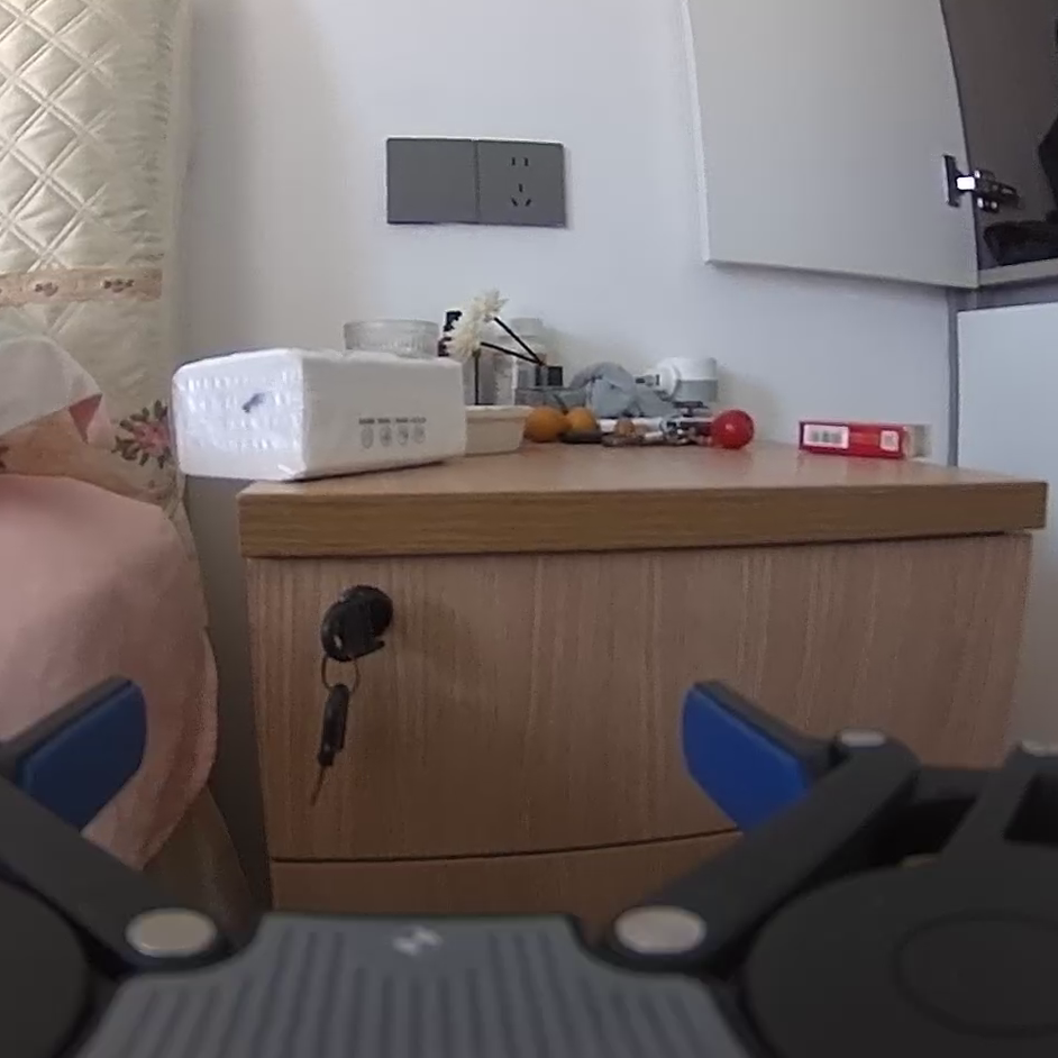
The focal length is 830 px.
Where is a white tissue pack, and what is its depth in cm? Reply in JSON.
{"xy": [318, 416], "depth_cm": 35.8}
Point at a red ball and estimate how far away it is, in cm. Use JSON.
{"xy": [736, 429], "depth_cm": 56.2}
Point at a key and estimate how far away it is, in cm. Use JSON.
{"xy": [357, 623], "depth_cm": 30.8}
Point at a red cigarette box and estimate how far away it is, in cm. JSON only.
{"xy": [863, 438], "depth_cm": 49.0}
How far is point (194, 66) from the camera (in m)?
0.709
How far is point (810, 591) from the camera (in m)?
0.338
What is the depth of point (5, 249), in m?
0.581
